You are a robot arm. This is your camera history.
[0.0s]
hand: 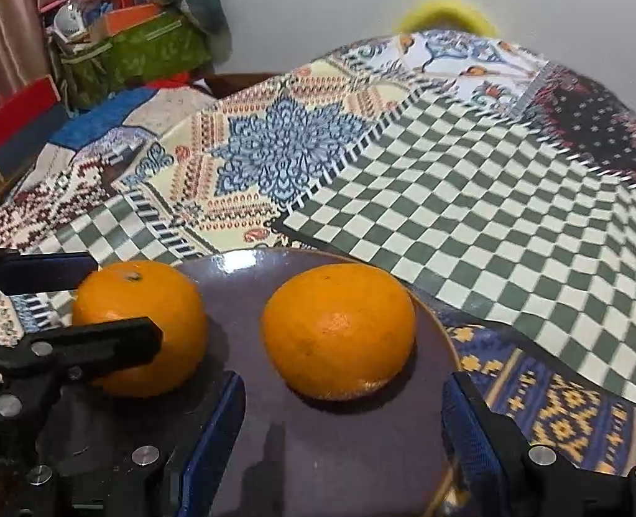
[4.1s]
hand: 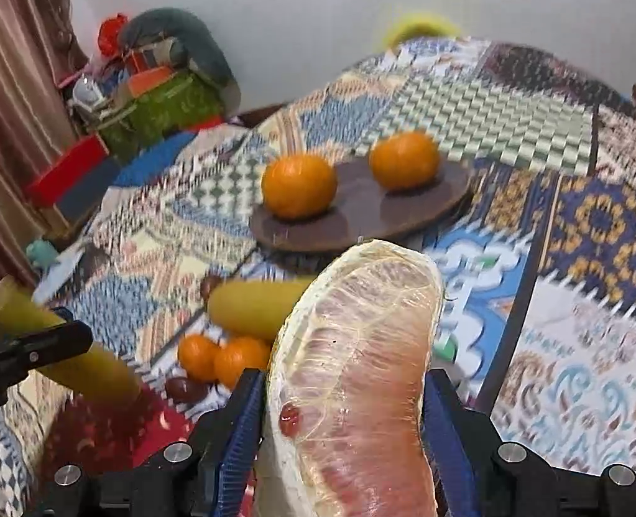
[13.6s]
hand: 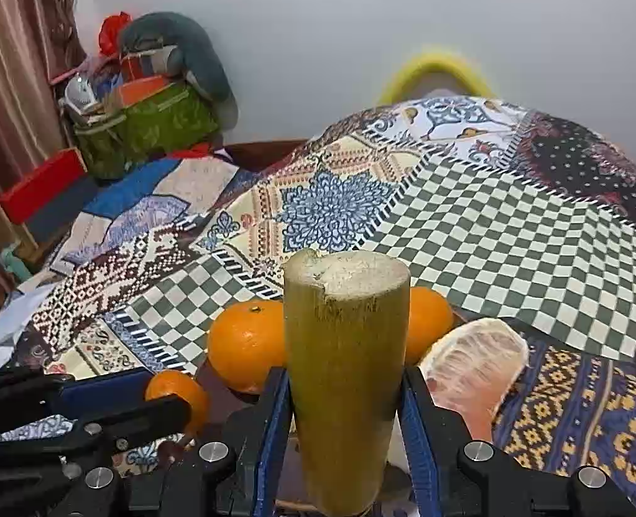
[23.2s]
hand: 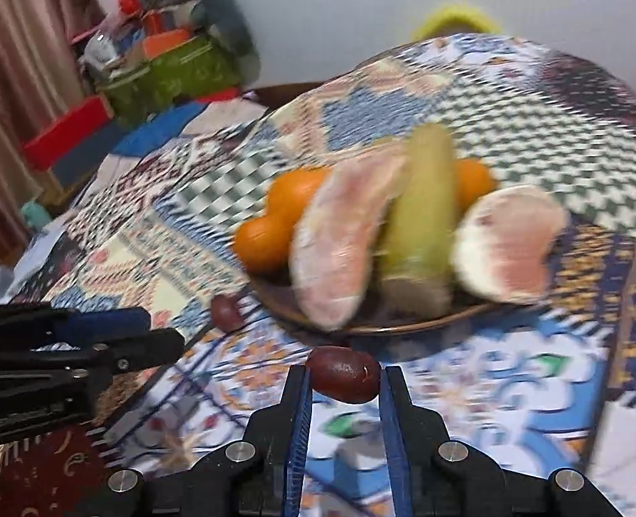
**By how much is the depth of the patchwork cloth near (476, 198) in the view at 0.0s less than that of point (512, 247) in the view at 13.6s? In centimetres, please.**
7.1 cm

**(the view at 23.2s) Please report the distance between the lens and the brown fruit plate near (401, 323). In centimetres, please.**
about 17.4 cm

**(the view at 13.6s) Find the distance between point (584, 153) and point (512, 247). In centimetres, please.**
about 21.8 cm

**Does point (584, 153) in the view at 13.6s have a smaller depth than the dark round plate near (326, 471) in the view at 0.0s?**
no

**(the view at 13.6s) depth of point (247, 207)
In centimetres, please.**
about 42.5 cm

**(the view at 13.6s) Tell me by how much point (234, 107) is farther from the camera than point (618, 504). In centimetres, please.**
about 158.6 cm

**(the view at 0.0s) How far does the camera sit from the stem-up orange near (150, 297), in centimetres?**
about 15.0 cm

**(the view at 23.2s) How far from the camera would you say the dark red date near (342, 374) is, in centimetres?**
about 11.4 cm

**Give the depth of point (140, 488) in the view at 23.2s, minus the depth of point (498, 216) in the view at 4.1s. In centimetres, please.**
-19.8 cm

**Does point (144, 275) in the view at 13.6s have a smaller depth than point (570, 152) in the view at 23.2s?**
no

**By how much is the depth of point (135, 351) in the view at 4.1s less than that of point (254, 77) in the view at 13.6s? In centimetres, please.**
121.3 cm

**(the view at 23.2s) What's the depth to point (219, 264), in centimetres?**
about 27.5 cm

